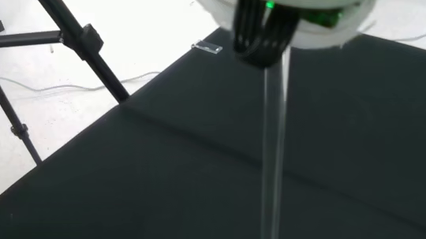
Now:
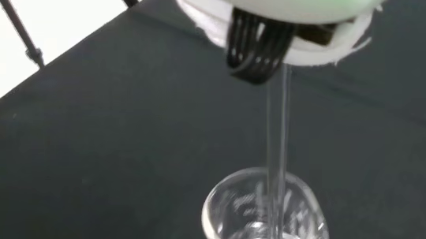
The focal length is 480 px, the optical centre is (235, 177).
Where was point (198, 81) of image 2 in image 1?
[186, 177]
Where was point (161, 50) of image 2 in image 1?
[150, 147]
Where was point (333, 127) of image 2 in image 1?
[312, 221]
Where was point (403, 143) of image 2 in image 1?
[376, 238]
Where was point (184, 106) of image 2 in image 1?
[174, 203]
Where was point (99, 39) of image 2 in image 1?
[91, 136]
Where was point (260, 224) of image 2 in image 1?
out of view
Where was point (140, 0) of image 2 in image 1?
[130, 94]
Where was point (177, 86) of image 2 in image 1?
[166, 182]
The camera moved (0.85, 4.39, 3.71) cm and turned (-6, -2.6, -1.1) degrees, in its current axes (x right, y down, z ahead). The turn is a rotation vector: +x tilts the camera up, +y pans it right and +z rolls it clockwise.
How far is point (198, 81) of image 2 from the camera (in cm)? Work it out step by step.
Same point in image 1: (186, 177)
Lens distortion: small
Corrected for the turn = (186, 177) rotated by (6, 2.6, 1.1) degrees = (208, 126)
Parallax in y = 126 − 81 = 45 px
Pixels from centre = 126 − 177 = -51 px
Depth = (focal length × move down − pixels from centre × move ahead) ÷ parallax = (480 × 4.39 − (-51) × 3.71) ÷ 45 = (2107.2 − (-189.21)) ÷ 45 = 2296.41 ÷ 45 = 51.0 cm
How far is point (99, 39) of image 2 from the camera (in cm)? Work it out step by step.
Same point in image 1: (91, 136)
Lens distortion: small
Corrected for the turn = (91, 136) rotated by (6, 2.6, 1.1) degrees = (114, 83)
Parallax in y = 83 − 39 = 44 px
Pixels from centre = 83 − 177 = -94 px
Depth = (focal length × move down − pixels from centre × move ahead) ÷ parallax = (480 × 4.39 − (-94) × 3.71) ÷ 44 = (2107.2 − (-348.74)) ÷ 44 = 2455.94 ÷ 44 = 55.8 cm
